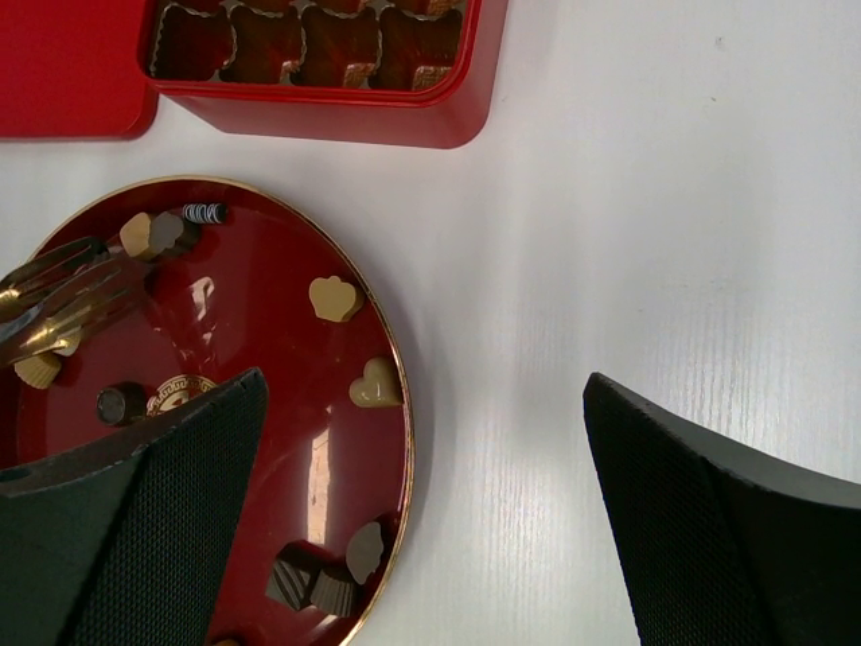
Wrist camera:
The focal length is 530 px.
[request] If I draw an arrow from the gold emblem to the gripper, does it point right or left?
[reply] right
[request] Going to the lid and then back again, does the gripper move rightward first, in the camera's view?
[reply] no
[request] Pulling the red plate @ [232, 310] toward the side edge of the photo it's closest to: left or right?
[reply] left
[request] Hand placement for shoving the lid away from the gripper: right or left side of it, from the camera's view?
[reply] right
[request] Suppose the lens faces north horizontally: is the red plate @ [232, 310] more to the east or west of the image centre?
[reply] west
